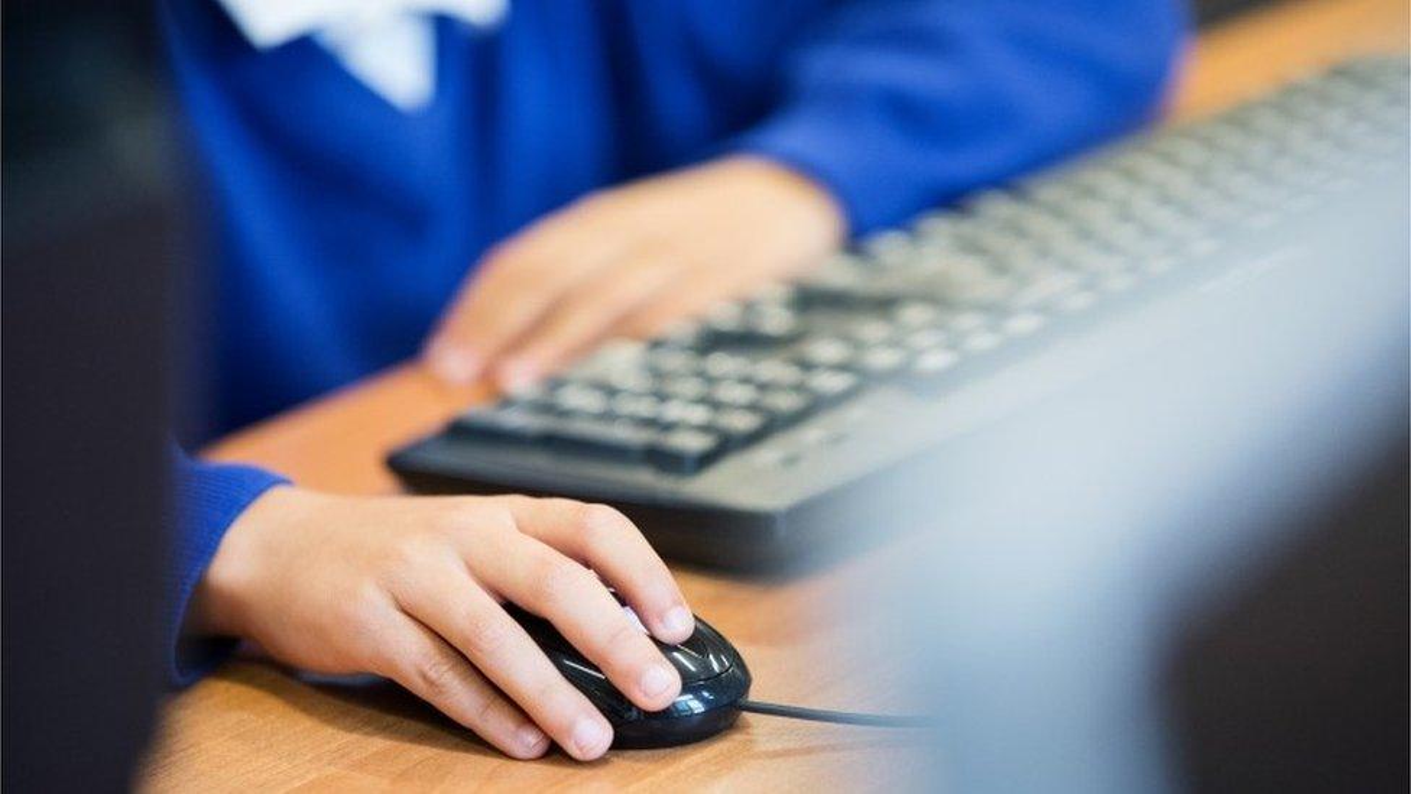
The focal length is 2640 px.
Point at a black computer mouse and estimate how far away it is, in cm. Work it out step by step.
Pixel: (674, 720)
Edge pixels: (506, 608), (743, 697)
Apparent span = √((743 - 506)² + (697 - 608)²) = 253 px
Real span ≈ 7.6 cm
Depth = focal length × real span / apparent span = 2640 × 7.6 / 253 = 79.3 cm
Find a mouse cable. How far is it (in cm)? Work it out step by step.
Pixel: (834, 715)
Edge pixels: (736, 706), (934, 723)
Apparent span = √((934 - 736)² + (723 - 706)²) = 199 px
Real span ≈ 6.0 cm
Depth = focal length × real span / apparent span = 2640 × 6.0 / 199 = 79.6 cm
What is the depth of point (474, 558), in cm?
82.0
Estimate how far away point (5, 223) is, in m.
0.533
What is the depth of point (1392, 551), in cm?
76.5
